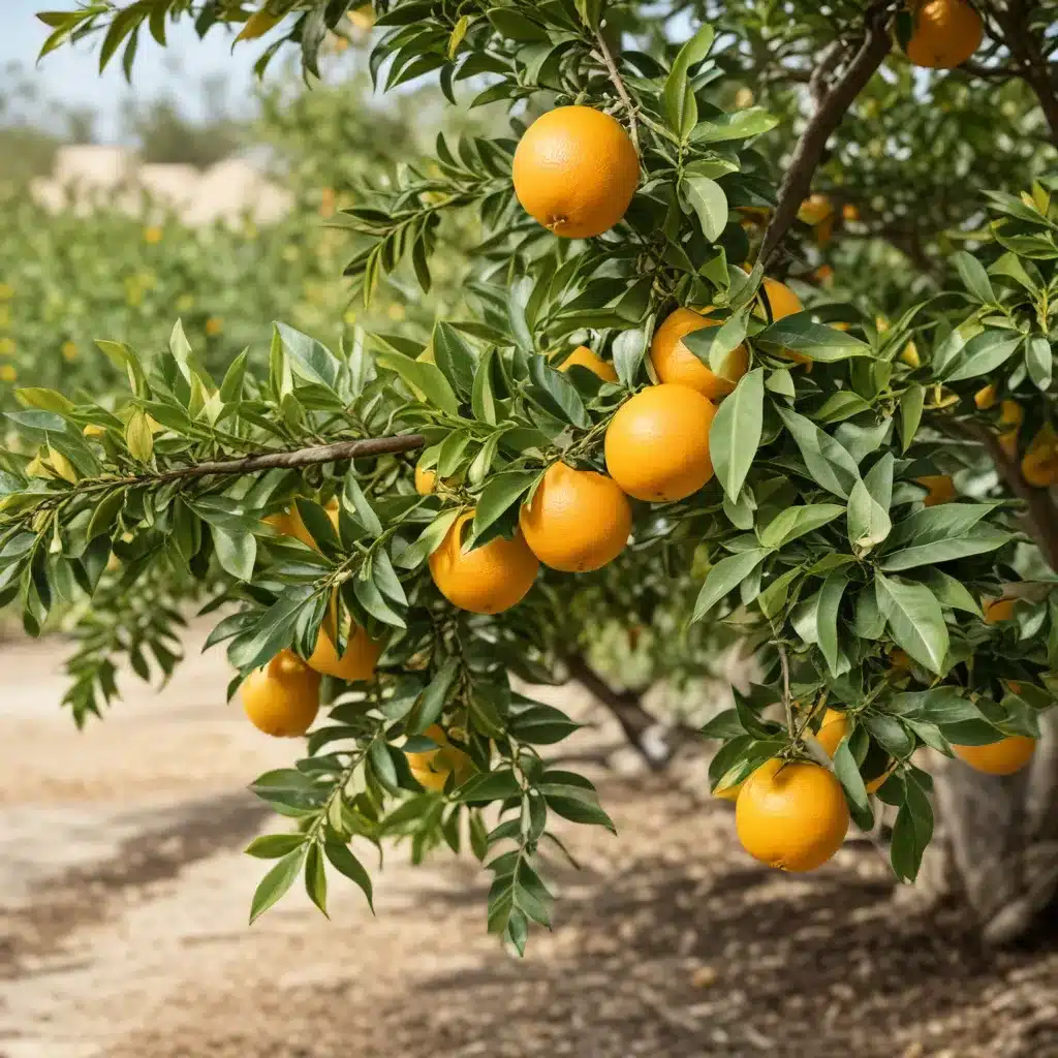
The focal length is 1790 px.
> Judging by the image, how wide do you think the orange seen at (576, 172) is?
approx. 7.3 centimeters
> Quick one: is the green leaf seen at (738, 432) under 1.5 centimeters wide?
no
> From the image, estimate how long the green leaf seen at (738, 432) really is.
approx. 7.1 centimeters
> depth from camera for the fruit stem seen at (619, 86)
approx. 109.1 centimeters
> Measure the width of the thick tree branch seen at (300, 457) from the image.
approx. 1.1 centimeters
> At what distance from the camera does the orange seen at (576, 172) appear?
approx. 104.4 centimeters
